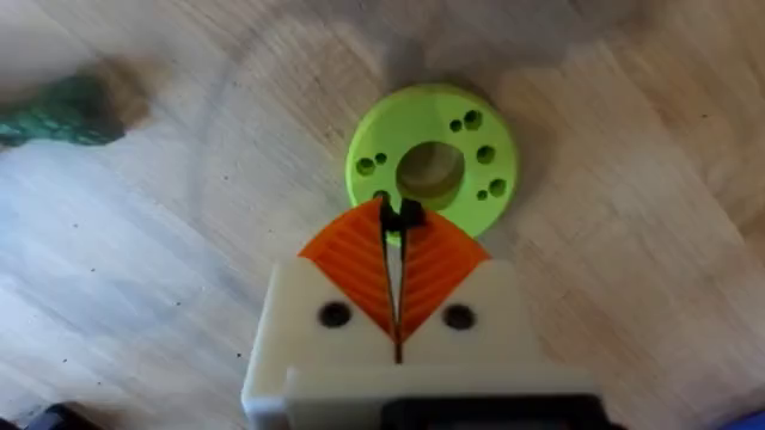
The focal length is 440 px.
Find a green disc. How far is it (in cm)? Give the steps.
Pixel: (432, 153)
Endpoints: (356, 133), (516, 175)
Span in the image = √((516 - 356)² + (175 - 133)²) = 165 px
True span ≈ 8.8 cm
Distance = focal length · true span / span in the image = 440 · 8.8 / 165 = 23.5 cm
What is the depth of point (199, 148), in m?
0.240
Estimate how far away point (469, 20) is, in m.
0.219
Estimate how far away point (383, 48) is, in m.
0.223
